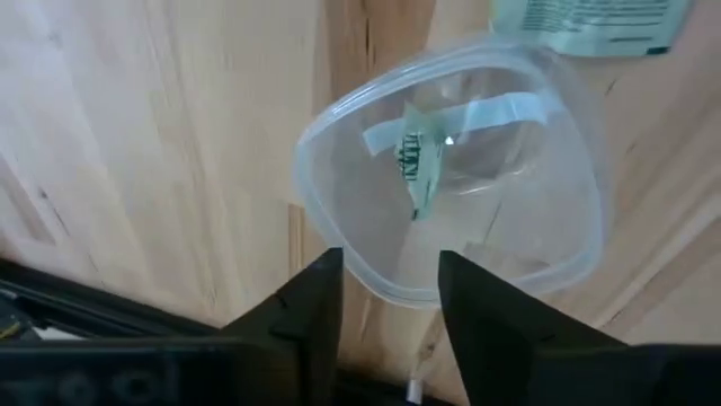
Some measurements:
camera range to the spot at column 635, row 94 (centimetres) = 13.4
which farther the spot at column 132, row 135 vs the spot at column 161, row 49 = spot at column 132, row 135
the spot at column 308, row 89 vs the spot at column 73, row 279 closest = spot at column 308, row 89
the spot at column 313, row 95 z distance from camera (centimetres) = 16.6
